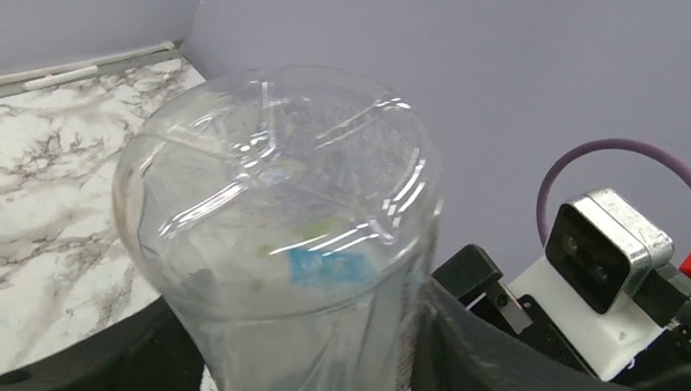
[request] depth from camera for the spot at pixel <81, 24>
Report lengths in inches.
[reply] 28.0
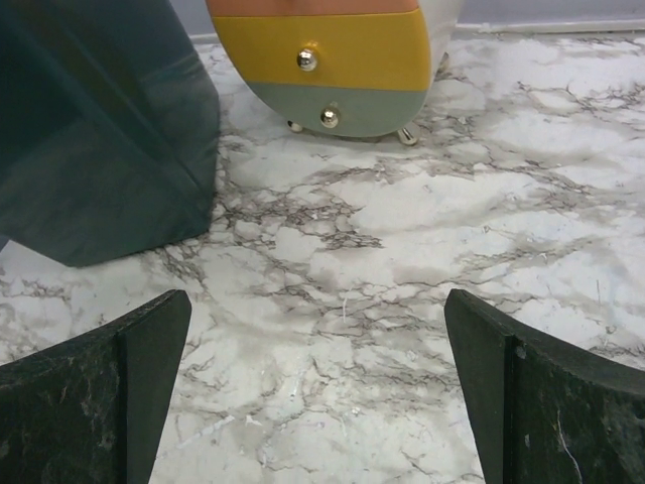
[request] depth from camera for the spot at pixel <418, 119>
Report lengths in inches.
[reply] 20.7
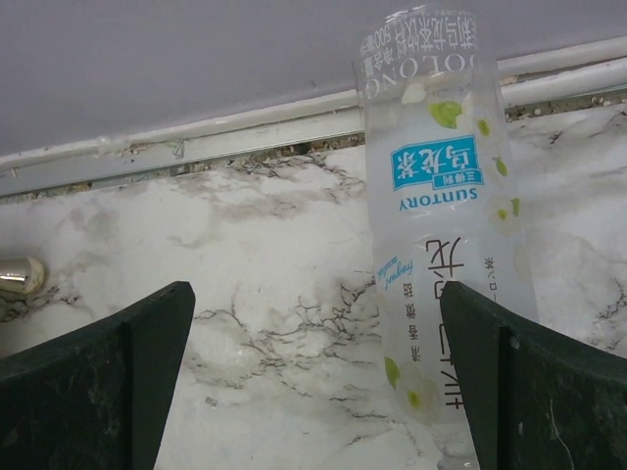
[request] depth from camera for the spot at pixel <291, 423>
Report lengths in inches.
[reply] 8.8
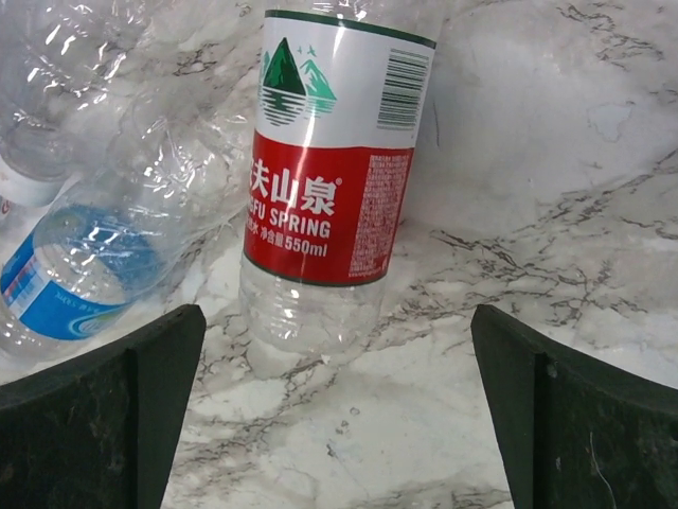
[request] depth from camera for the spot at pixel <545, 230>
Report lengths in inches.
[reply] 7.8
